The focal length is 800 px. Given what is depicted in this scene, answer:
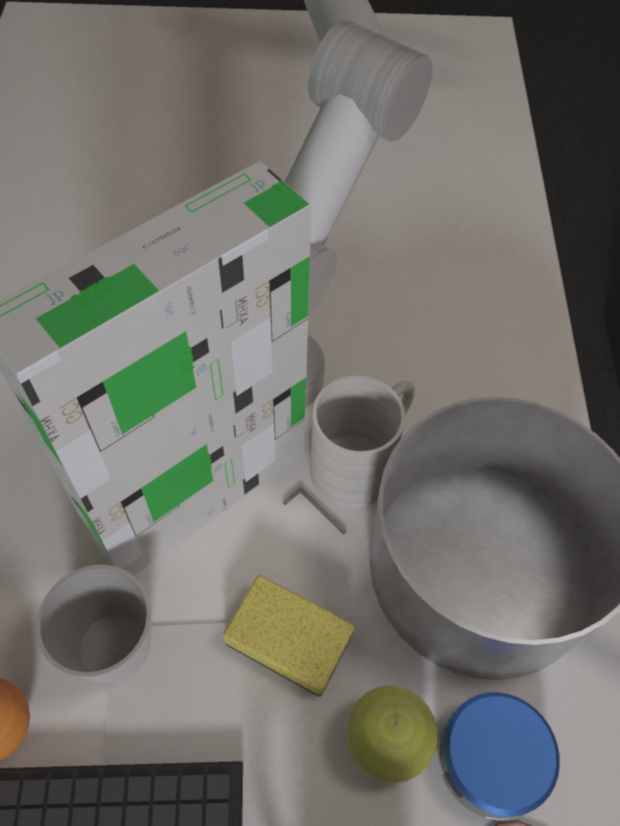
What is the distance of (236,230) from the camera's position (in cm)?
46.8

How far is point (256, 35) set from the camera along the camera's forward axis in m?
1.084

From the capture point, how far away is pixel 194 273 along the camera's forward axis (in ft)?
1.482

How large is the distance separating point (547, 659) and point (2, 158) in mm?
807

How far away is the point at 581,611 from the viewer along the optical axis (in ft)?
2.200

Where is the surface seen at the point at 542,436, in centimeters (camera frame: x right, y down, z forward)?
(19.6, 2.0, 67.3)

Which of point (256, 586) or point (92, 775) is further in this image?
point (256, 586)

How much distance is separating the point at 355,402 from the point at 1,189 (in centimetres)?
51.4

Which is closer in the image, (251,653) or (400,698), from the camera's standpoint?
(400,698)

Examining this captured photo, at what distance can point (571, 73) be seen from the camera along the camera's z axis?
242.0cm

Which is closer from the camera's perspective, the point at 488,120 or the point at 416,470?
the point at 416,470

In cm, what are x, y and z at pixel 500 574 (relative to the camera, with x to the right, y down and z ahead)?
(16.3, 13.9, 68.6)

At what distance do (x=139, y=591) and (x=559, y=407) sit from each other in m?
0.437

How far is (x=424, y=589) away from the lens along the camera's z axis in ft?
2.223

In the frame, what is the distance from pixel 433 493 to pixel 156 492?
25.8cm

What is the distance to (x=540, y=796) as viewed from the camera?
0.568 meters

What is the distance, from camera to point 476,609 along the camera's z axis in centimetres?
67.0
